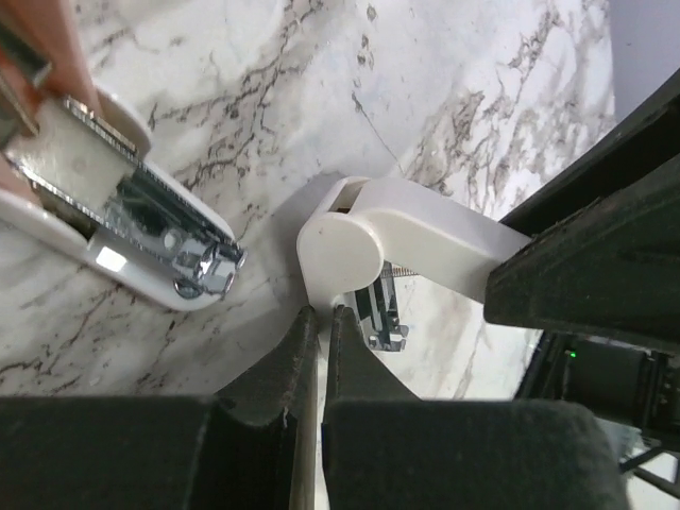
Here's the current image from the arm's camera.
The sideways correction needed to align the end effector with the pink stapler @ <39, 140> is 5 centimeters to the left.
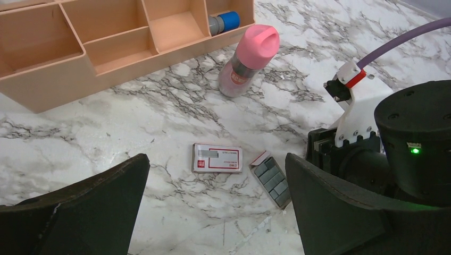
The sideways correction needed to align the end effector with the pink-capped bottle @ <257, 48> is 4 centimeters to the right.
